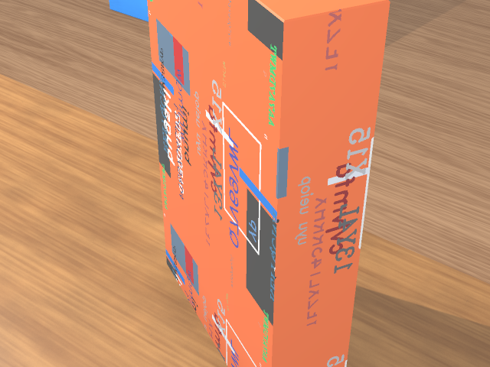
distant one of the point at (397, 0), the point at (253, 327)	The point at (397, 0)
the point at (369, 145) depth from viewpoint	399 mm
the point at (205, 277) camera depth	547 mm
d(the point at (397, 0), the point at (253, 327))	2530 mm
Euclidean distance the point at (205, 277) to the point at (311, 306)	117 mm
distance from camera to the point at (311, 306)	451 mm
lens-to-point at (280, 235) distance	406 mm
camera-to-point at (293, 290) distance	436 mm
